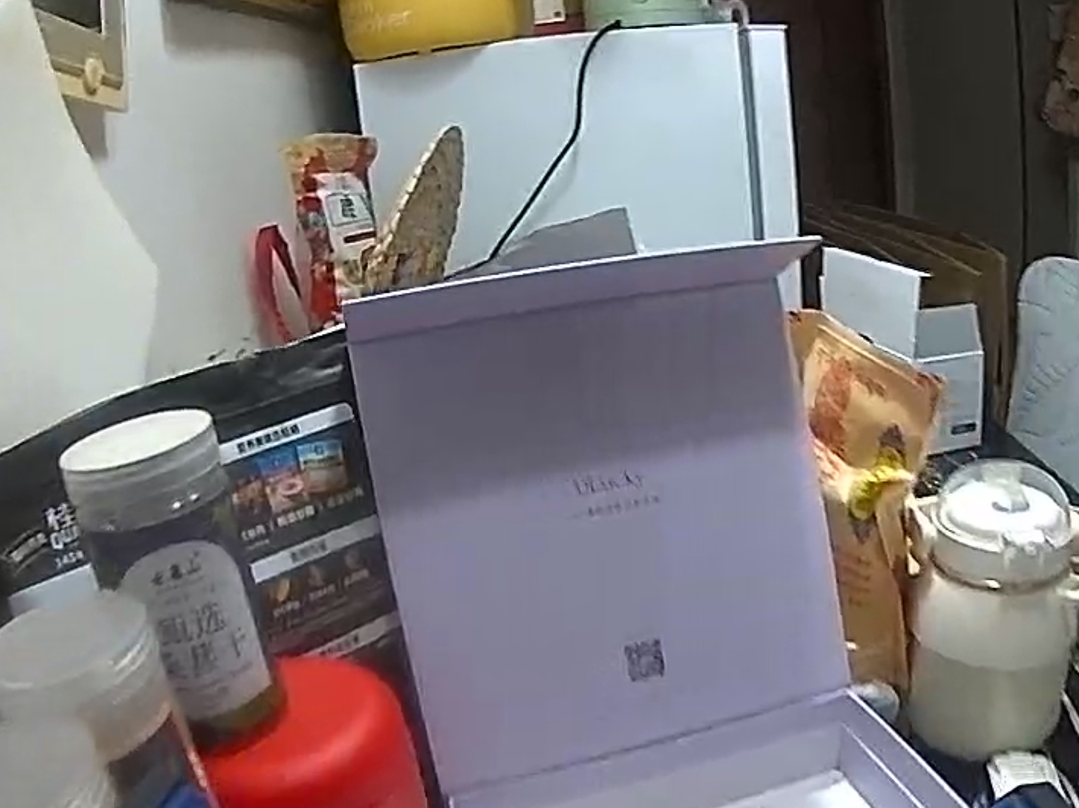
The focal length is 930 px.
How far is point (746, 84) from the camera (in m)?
0.998
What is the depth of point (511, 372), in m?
0.440
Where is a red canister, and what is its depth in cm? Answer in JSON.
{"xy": [321, 784], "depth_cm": 31.8}
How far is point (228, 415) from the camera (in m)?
0.392
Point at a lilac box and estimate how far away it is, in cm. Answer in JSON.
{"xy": [591, 462], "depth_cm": 44.9}
